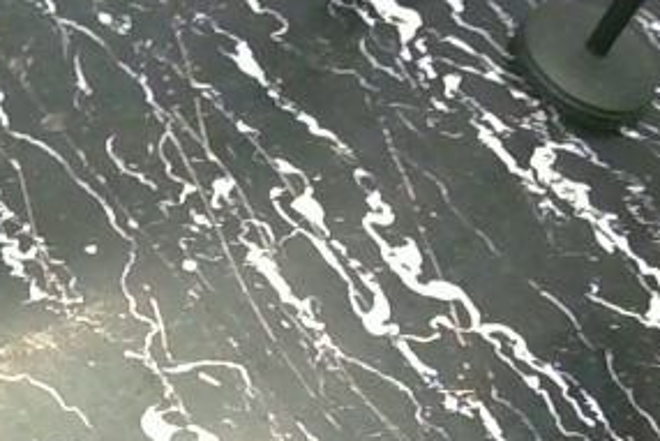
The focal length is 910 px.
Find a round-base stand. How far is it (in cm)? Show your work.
Pixel: (598, 91)
Opposite edges: (535, 10), (641, 116)
Span in the image = √((641 - 535)² + (116 - 10)²) = 150 px
Real span ≈ 10.7 cm
Depth = focal length × real span / span in the image = 910 × 10.7 / 150 = 64.9 cm
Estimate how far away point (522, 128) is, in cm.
59.4
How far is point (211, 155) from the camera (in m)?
0.499
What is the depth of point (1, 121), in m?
0.466
